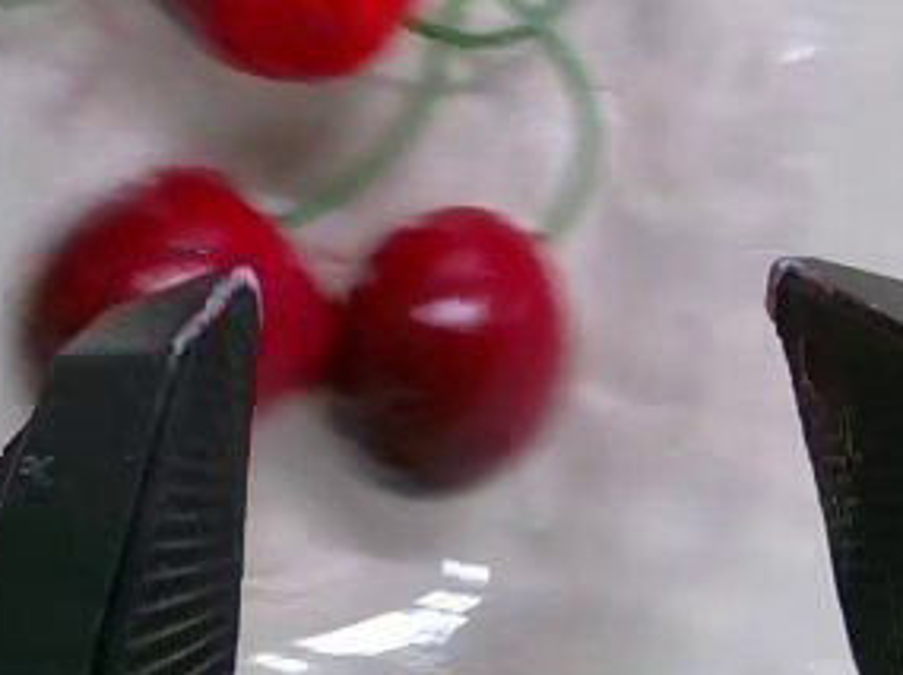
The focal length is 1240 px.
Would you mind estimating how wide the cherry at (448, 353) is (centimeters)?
approx. 2.7 centimeters
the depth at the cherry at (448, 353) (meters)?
approx. 0.138 meters
